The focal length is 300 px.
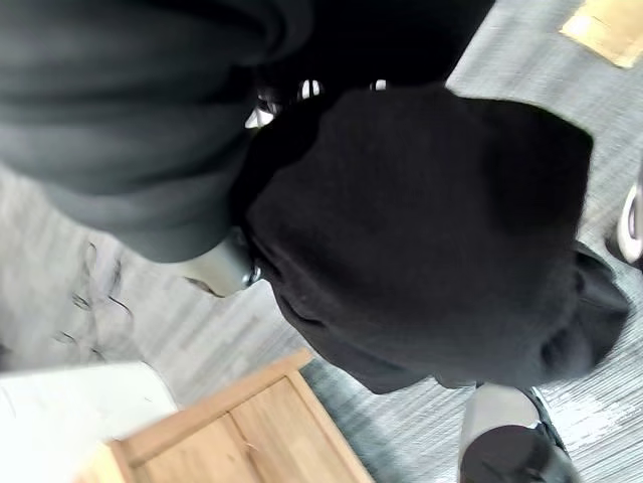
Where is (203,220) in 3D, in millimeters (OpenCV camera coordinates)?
(-32, -10, 89)

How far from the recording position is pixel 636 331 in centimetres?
55.8

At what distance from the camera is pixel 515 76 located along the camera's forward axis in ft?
2.03

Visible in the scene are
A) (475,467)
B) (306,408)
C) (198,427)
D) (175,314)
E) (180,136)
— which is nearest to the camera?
(180,136)

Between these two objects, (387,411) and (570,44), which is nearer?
(570,44)

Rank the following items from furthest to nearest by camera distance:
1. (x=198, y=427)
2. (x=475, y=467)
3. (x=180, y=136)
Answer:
1. (x=198, y=427)
2. (x=475, y=467)
3. (x=180, y=136)

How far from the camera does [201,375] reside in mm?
1054

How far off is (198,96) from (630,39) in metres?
0.86

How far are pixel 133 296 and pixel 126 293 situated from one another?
40mm

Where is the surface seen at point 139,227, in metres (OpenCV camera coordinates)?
(-0.046, -0.007, 0.081)

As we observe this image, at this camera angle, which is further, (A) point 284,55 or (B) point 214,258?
(B) point 214,258

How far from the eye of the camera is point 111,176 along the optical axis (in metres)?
0.07

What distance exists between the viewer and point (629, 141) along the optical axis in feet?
1.80

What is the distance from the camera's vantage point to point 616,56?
1.796 ft

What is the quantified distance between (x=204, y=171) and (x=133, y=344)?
135.6 cm

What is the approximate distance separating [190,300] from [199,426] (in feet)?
1.86

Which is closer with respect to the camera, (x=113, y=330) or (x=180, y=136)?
(x=180, y=136)

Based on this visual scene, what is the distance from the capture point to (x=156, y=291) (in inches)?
43.75

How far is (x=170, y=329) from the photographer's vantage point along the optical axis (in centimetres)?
109.8

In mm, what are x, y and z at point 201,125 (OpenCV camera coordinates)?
(-24, -27, 65)

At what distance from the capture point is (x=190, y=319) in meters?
1.05

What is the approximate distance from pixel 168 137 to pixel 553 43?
2.703 ft

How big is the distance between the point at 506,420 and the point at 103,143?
0.36 meters
